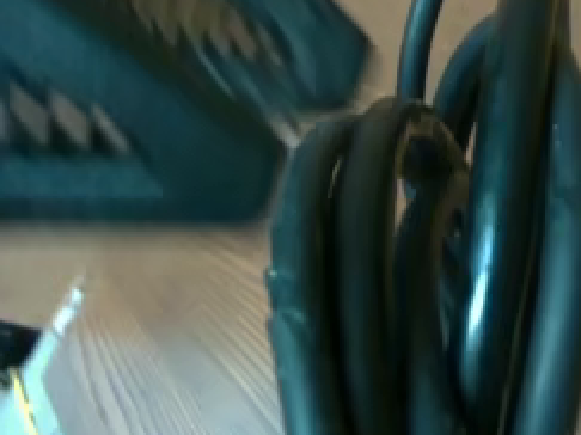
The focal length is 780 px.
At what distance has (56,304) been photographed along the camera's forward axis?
3.043 ft

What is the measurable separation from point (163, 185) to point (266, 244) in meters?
0.539

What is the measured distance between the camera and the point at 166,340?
718 mm

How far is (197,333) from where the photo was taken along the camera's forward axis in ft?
2.223

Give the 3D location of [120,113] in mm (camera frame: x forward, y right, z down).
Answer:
(95, -18, -12)

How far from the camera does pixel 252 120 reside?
0.312ft

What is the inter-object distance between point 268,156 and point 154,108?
0.014 m

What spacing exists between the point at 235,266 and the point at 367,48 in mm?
552

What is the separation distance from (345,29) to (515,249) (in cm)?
5.2

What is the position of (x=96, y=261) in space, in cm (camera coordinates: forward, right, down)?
(92.6, -20.7, 5.0)

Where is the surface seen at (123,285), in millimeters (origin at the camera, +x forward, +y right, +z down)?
(842, -163, 70)

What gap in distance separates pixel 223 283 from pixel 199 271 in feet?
0.155

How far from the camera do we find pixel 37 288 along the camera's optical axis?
0.911 metres

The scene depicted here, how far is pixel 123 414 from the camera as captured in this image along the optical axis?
0.736 meters

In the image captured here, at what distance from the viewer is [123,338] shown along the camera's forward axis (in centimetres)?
79.6

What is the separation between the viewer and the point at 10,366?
12.565 ft

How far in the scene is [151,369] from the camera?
28.51 inches
